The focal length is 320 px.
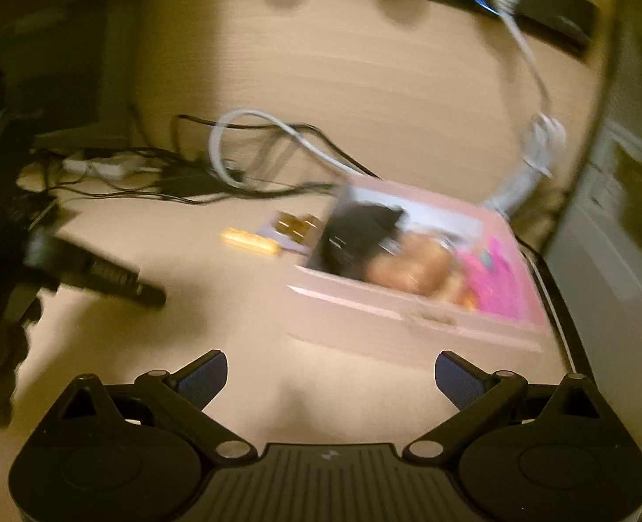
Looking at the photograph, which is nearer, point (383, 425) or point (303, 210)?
point (383, 425)

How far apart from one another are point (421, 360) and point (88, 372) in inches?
10.02

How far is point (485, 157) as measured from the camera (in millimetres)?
374

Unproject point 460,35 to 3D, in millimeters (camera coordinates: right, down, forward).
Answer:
(164, -271, 303)

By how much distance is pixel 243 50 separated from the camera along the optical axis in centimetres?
37.6

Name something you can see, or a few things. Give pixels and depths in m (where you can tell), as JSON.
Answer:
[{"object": "dark computer case", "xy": [624, 252]}, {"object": "packet", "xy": [297, 228], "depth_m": 0.364}, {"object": "brick", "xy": [249, 242], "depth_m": 0.337}, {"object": "box", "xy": [413, 327], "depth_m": 0.217}]

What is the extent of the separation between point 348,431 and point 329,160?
329mm

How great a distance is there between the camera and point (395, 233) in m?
0.278

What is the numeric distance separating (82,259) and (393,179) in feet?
1.232

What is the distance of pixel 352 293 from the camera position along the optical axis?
0.216 m

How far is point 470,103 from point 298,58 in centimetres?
22.2

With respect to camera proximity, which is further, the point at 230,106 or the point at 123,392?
the point at 230,106

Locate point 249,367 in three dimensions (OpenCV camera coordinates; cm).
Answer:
(-5.1, 7.5, 22.5)

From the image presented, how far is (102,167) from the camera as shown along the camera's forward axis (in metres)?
0.447

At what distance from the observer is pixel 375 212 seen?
290 mm

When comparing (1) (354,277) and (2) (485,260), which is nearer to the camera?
(1) (354,277)

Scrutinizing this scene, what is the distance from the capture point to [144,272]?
0.291 meters

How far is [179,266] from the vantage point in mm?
304
